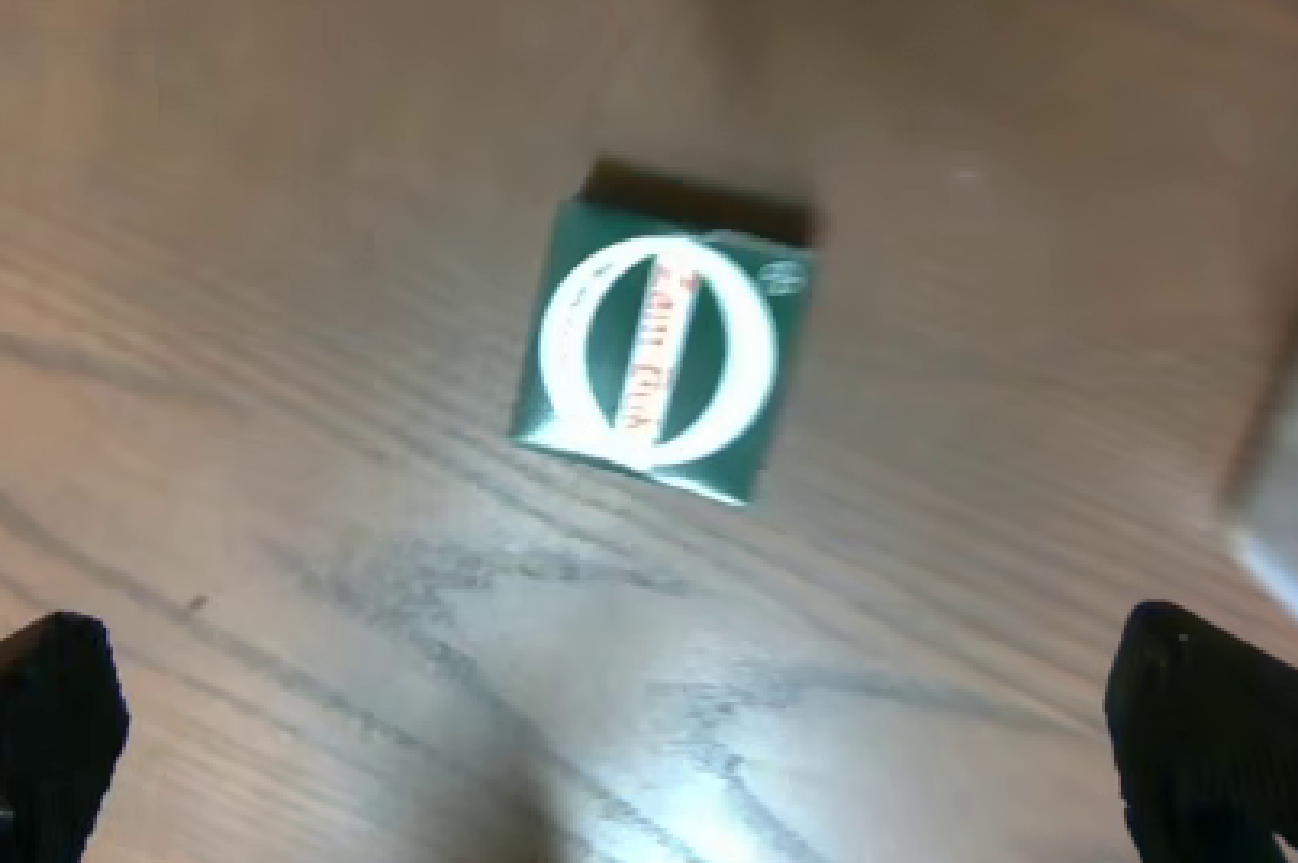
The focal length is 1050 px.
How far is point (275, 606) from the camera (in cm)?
30.7
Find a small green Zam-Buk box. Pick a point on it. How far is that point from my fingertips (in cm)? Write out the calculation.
Where the fingertips would meet: pixel (574, 665), depth: about 9.5 cm
Small green Zam-Buk box: pixel (668, 297), depth: about 25.2 cm
Ahead = object depth - fingertip depth = 25.2 - 9.5 = 15.7 cm
Right of the fingertips: about 2.1 cm
Down from the fingertips: about -3.3 cm
Distance = sqrt(ahead^2 + right^2 + down^2) = sqrt(15.7^2 + 2.1^2 + (-3.3)^2) = 16.2 cm
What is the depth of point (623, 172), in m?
0.276
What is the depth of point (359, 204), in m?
0.289
